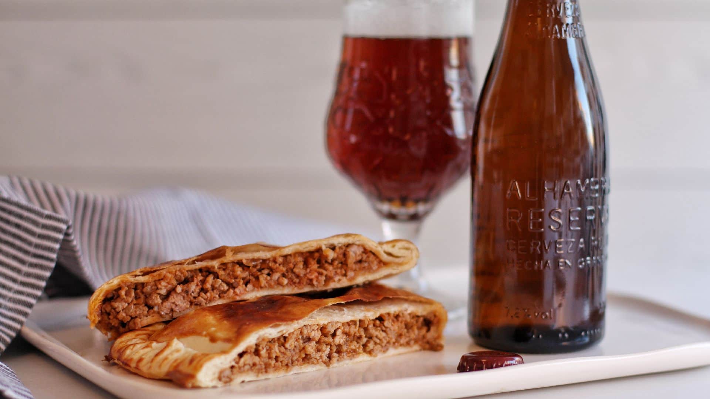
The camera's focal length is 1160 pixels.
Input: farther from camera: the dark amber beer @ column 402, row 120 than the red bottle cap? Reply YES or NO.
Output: YES
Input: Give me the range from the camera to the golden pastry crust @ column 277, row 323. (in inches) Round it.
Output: 21 in
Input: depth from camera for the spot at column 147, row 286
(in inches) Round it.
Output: 22 in
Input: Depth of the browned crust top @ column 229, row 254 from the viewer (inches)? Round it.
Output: 22 in
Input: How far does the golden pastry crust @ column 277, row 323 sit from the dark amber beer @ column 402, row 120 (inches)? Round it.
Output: 8 in
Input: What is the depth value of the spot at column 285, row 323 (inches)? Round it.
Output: 21 in
